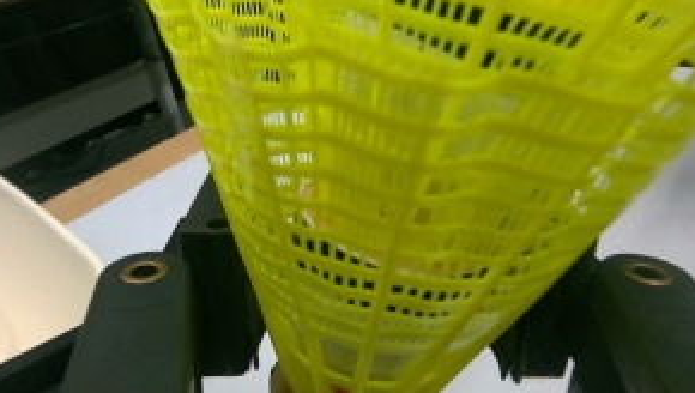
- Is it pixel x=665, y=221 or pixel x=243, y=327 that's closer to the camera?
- pixel x=243, y=327
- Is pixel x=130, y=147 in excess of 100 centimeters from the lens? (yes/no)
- yes
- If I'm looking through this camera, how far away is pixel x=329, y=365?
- about 7.5 centimeters
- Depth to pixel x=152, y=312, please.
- about 6.7 centimeters
